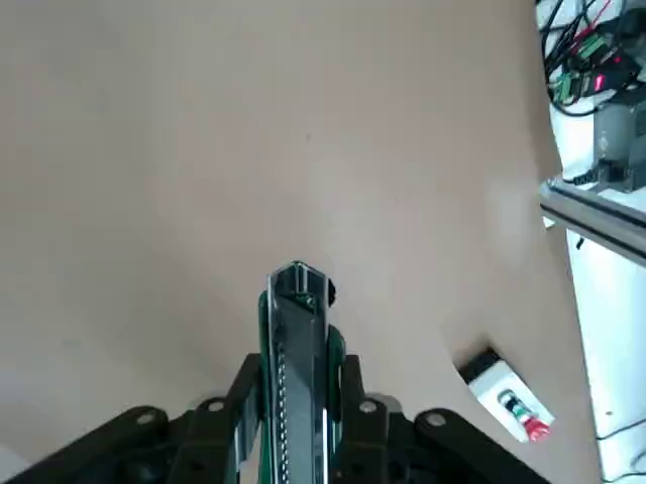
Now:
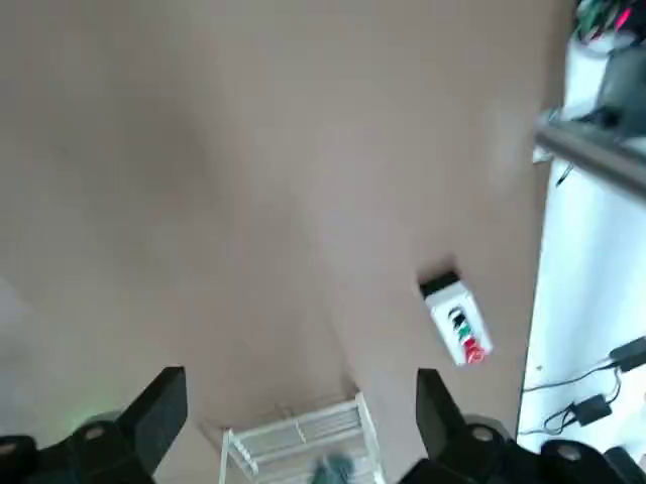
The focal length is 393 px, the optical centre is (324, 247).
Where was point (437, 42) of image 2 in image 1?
[417, 149]
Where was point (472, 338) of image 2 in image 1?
[531, 417]
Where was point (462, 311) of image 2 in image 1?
[512, 394]
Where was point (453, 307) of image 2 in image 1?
[501, 391]
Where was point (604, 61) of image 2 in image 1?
[589, 115]
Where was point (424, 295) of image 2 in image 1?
[466, 381]
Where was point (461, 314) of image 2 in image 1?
[511, 398]
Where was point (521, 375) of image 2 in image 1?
[592, 426]
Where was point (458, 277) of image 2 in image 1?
[499, 356]
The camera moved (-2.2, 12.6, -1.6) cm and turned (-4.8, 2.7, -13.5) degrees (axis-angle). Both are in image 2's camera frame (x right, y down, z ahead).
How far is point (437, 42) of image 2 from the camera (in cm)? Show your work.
Same point in image 1: (417, 149)
Lens distortion: small
With the camera's turn undone = (417, 149) rotated by (4.8, -2.7, 13.5) degrees = (424, 138)
Shift in y = 138 - 42 = 96 px
Pixels from centre = 138 - 247 = -109 px
Depth = (focal length * move down - pixels from centre * move ahead) / shift = (393 * 12.6 - (-109) * (-1.6)) / 96 = (4951.8 - 174.4) / 96 = 4777.4 / 96 = 49.8 cm
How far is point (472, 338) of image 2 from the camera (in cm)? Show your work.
Same point in image 1: (531, 417)
Lens distortion: small
With the camera's turn undone = (531, 417) rotated by (4.8, -2.7, 13.5) degrees = (463, 415)
Shift in y = 415 - 338 = 77 px
Pixels from centre = 415 - 247 = 168 px
Depth = (focal length * move down - pixels from centre * move ahead) / shift = (393 * 12.6 - 168 * (-1.6)) / 77 = (4951.8 - (-268.8)) / 77 = 5220.6 / 77 = 67.8 cm
